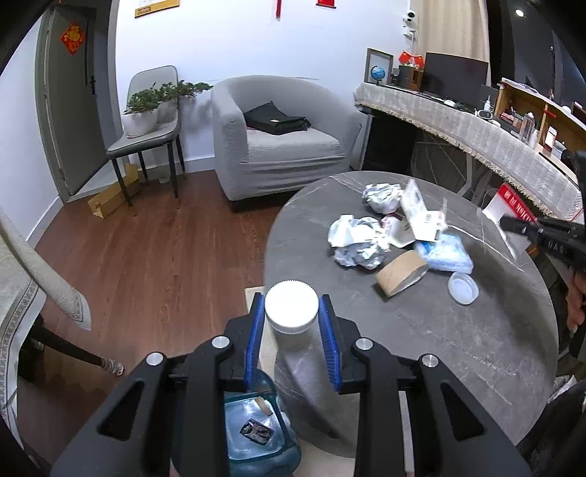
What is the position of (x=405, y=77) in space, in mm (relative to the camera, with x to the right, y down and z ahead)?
(866, -1246, 1187)

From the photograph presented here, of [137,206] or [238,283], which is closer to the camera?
[238,283]

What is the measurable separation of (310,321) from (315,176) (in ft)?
3.52

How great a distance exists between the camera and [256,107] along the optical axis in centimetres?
118.5

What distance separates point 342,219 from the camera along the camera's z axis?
0.22 metres

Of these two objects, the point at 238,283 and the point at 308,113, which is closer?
the point at 238,283

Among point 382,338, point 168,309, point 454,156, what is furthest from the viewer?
point 454,156

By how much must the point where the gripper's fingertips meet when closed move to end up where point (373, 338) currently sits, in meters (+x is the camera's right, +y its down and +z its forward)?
(0.066, 0.042, 0.030)

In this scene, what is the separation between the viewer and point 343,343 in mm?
81

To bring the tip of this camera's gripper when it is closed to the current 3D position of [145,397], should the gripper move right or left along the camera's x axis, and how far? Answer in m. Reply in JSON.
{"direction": "left", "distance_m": 0.044}

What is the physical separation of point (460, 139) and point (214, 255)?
4.060ft

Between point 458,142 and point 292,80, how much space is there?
104.6 cm

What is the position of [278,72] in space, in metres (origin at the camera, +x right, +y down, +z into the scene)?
(-0.081, -1.133, 1.183)

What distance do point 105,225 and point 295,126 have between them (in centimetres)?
126.5

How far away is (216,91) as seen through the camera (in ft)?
2.91

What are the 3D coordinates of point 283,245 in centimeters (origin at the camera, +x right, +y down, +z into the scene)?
(-0.8, 0.2, 23.4)

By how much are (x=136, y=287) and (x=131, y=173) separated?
94.4 centimetres

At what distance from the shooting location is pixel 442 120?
0.80 meters

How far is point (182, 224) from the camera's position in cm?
106.0

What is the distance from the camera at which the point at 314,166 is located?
3.494 ft

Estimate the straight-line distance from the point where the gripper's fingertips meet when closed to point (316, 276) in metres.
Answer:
0.08

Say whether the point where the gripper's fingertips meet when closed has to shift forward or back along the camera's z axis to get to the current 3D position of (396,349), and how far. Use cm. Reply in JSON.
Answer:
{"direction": "forward", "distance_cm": 2.2}

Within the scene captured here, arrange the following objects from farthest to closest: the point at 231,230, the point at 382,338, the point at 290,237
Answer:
the point at 231,230
the point at 290,237
the point at 382,338

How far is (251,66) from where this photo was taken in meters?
1.11

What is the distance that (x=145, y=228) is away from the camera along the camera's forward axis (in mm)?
1025

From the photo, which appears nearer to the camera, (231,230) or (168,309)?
(168,309)

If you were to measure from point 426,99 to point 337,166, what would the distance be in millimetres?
650
